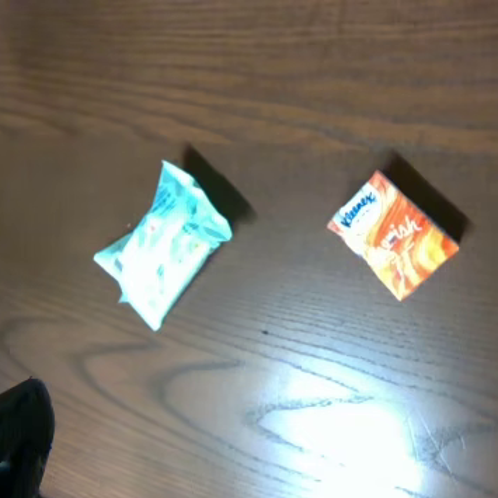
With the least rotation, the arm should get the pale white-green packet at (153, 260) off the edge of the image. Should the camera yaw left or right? Right.
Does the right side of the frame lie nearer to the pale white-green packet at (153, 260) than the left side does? No.
